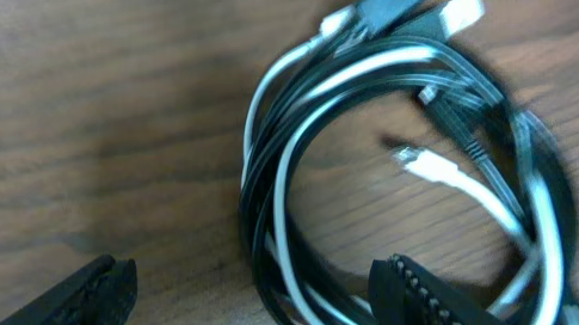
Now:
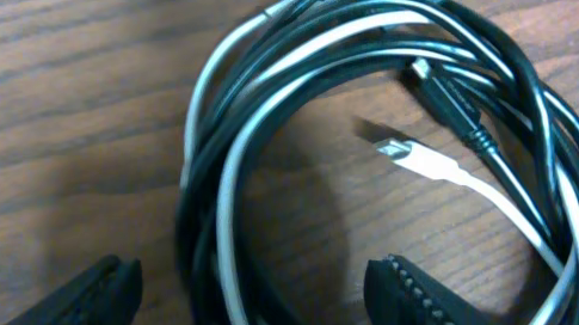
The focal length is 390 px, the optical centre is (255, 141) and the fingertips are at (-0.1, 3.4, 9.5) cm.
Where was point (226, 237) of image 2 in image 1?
[280, 222]
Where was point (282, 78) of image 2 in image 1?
[319, 100]
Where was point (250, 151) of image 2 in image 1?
[295, 156]
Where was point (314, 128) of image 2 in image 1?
[343, 136]
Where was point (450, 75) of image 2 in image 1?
[451, 99]
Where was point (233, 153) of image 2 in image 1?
[283, 158]
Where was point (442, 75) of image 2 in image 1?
[444, 99]
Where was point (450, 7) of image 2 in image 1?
[453, 46]
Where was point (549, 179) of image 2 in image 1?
[521, 184]
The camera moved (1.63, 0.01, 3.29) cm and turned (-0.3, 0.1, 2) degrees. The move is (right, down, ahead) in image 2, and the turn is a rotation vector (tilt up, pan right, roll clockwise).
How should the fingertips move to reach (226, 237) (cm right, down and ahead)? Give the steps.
Same point in image 1: (280, 222)
Lens distortion: small
Corrected for the turn = (280, 222) rotated by (0.3, -0.1, -2) degrees = (282, 219)
Parallax in x = 282 - 226 = 56 px
Pixels from centre = 282 - 255 = 27 px
Depth = (focal length × move right - pixels from centre × move ahead) / parallax = (390 × 1.63 - 27 × 3.29) / 56 = (635.7 - 88.83) / 56 = 546.87 / 56 = 9.8 cm
Right of the camera = (x - centre x) × depth / focal length = (226 - 255) × 9.8 / 390 = -0.7 cm
Down from the camera = (y - centre y) × depth / focal length = (237 - 141) × 9.8 / 390 = 2.4 cm
From the fingertips = (right, down, depth) - fingertips = (-0.7, 2.4, 9.8) - (-0.1, 3.4, 9.5) = (-0.6, -1.0, 0.3) cm
Is that point where the fingertips would close? maybe
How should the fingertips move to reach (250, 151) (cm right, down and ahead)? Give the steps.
Same point in image 1: (295, 156)
Lens distortion: small
Corrected for the turn = (295, 156) rotated by (0.3, -0.1, -2) degrees = (295, 153)
Parallax in x = 295 - 250 = 45 px
Pixels from centre = 295 - 255 = 40 px
Depth = (focal length × move right - pixels from centre × move ahead) / parallax = (390 × 1.63 - 40 × 3.29) / 45 = (635.7 - 131.6) / 45 = 504.1 / 45 = 11.2 cm
Right of the camera = (x - centre x) × depth / focal length = (250 - 255) × 11.2 / 390 = -0.1 cm
Down from the camera = (y - centre y) × depth / focal length = (151 - 141) × 11.2 / 390 = 0.3 cm
From the fingertips = (right, down, depth) - fingertips = (-0.1, 0.3, 11.2) - (-0.1, 3.4, 9.5) = (0.0, -3.1, 1.7) cm
Is that point where the fingertips would close? no
